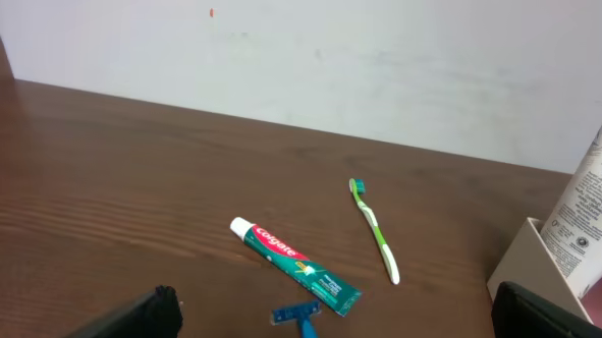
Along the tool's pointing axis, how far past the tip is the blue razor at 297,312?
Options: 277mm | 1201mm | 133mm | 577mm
133mm
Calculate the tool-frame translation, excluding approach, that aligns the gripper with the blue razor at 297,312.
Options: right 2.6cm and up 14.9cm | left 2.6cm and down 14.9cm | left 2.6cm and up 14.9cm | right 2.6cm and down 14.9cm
left 2.6cm and down 14.9cm
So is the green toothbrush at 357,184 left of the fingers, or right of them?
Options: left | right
right
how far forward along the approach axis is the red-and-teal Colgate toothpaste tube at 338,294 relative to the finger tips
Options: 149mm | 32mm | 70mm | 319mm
149mm
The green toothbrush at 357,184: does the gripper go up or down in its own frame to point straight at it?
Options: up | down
down
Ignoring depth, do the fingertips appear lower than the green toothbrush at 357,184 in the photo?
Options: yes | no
yes
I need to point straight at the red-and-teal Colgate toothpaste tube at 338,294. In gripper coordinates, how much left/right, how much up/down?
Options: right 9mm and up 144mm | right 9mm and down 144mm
right 9mm and down 144mm
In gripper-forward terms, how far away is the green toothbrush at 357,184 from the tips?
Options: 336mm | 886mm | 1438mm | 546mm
336mm
